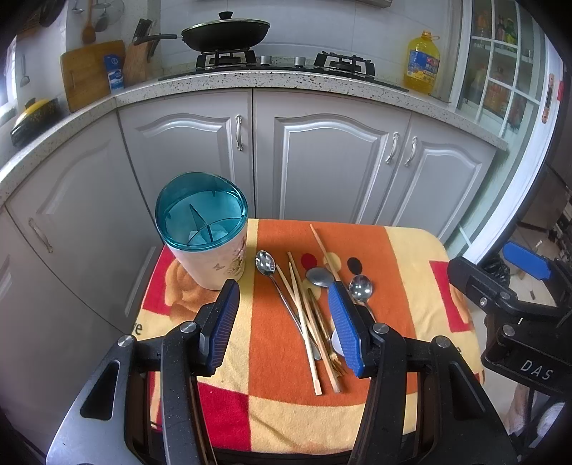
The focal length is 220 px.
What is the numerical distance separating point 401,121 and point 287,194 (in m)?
0.43

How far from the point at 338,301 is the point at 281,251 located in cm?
28.0

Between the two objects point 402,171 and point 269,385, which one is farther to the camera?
point 402,171

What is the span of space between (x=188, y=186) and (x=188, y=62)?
100.4 cm

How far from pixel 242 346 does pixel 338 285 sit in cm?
21.1

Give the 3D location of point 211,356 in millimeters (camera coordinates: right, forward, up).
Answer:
(-26, 68, -44)

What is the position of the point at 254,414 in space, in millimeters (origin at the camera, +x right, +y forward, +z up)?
(-34, 199, -219)

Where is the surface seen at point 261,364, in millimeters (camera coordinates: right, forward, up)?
(-28, 249, -168)

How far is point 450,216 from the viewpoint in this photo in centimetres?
74.6

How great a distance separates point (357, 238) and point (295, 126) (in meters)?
0.35

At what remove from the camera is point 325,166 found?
24.86 inches

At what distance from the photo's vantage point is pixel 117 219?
59.0cm

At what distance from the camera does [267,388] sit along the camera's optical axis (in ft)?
0.74

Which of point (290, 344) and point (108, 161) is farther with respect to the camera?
point (108, 161)

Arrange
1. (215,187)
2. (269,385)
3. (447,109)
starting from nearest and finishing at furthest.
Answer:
(269,385)
(215,187)
(447,109)

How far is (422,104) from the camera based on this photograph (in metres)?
0.43

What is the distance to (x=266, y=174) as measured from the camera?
0.66 meters

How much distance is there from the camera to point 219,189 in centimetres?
30.5

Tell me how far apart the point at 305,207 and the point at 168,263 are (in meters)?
0.51

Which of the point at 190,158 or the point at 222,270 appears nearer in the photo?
the point at 222,270

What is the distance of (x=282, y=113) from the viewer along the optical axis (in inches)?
20.41

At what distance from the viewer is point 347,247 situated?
0.39 m

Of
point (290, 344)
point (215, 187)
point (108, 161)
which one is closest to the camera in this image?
point (290, 344)
